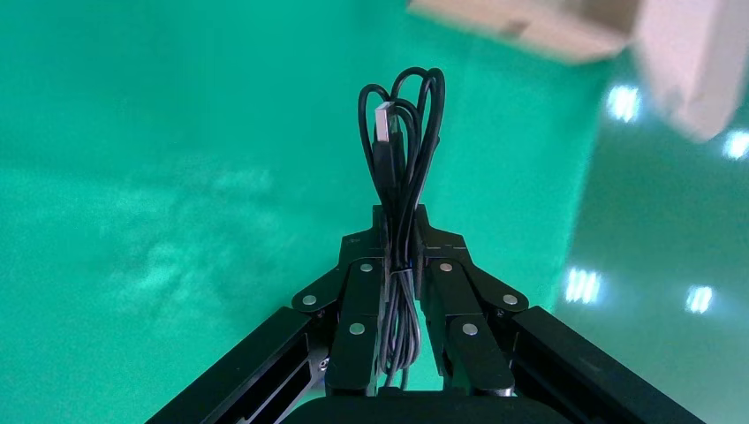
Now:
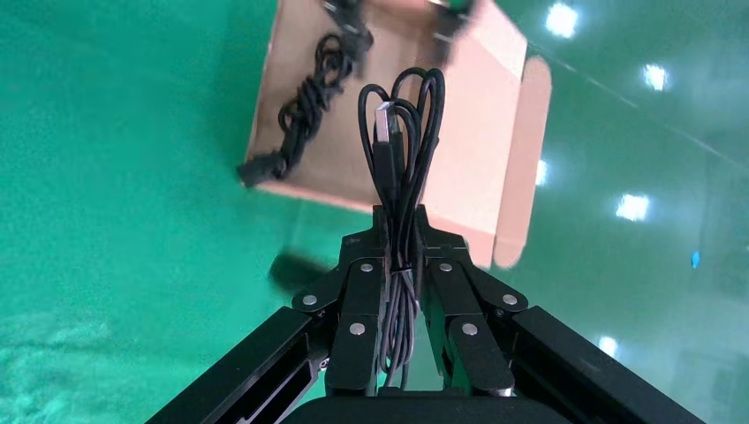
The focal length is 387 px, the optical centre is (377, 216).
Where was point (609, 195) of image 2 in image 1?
out of view
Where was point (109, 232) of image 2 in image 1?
[264, 68]
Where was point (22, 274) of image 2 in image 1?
[179, 112]
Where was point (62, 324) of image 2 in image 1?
[221, 175]
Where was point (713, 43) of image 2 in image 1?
out of view
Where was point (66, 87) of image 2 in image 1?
out of view
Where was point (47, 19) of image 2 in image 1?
out of view
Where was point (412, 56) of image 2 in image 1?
out of view
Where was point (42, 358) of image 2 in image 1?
[205, 211]
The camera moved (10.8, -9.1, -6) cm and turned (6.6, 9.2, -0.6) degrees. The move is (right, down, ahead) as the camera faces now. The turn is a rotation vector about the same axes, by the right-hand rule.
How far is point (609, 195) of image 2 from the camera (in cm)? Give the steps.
In image 1: out of view, so can't triangulate
Estimated depth ≈ 64.2 cm
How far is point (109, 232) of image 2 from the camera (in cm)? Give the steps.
In image 1: (264, 68)
Lens distortion: small
Without the rotation = (264, 68) rotated by (-6.6, -9.2, 0.6) degrees = (200, 108)
Disparity in y = 108 - 232 = -124 px
Pixels from centre = 108 - 216 = -108 px
Depth = (focal length * move down - pixels from centre * move ahead) / disparity = (387 * (-9.1) - (-108) * (-6)) / (-124) = (-3521.7 - 648) / (-124) = -4169.7 / (-124) = 33.6 cm
